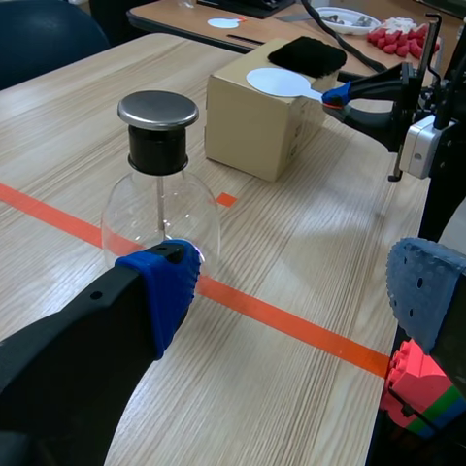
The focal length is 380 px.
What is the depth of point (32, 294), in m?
0.31
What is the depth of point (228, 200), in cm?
42.5
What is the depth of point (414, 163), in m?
0.32
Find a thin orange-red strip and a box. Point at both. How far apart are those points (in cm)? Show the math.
Thin orange-red strip: pixel (250, 306), depth ≈ 32.7 cm
Box: pixel (256, 131), depth ≈ 42.2 cm
Gap in the image plane ≈ 17.7 cm
Depth gap = 42.2 - 32.7 = 9.5 cm
Total distance = √(gap in the image plane² + depth gap²) = √(17.7² + 9.5²) = 20.1 cm
